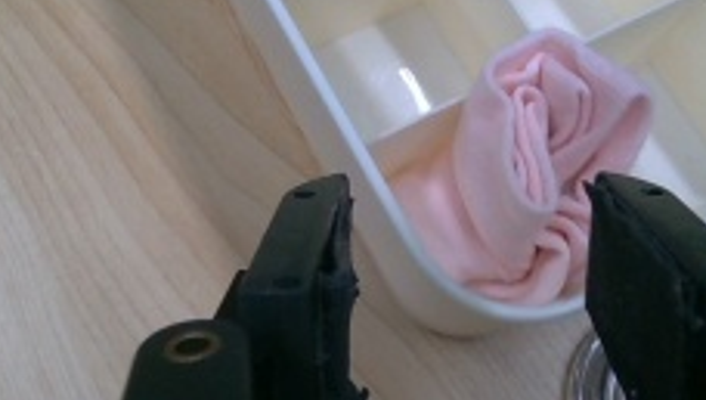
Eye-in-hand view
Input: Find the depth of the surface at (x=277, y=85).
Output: The surface at (x=277, y=85) sits about 0.231 m away.
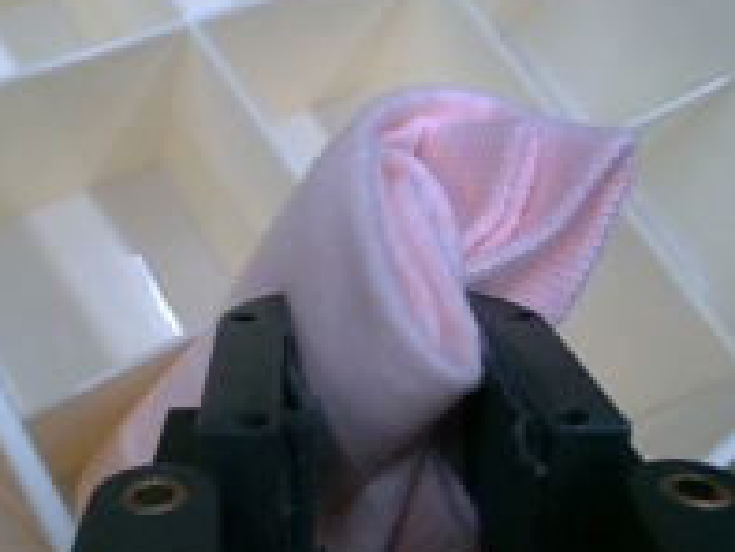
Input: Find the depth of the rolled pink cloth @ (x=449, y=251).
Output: The rolled pink cloth @ (x=449, y=251) sits about 0.096 m away.
